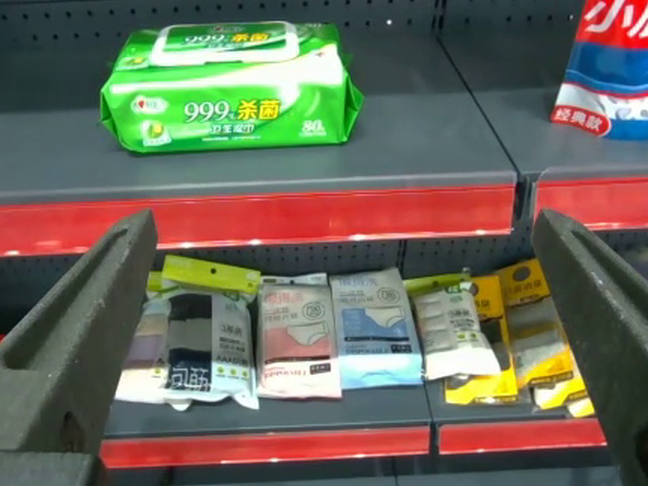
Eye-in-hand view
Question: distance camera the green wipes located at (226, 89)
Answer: roughly 37.3 centimeters

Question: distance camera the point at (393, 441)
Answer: roughly 69.7 centimeters

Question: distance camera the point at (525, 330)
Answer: roughly 76.4 centimeters

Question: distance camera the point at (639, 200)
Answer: roughly 39.6 centimeters

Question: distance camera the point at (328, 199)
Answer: roughly 36.9 centimeters

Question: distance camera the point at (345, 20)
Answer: roughly 58.9 centimeters

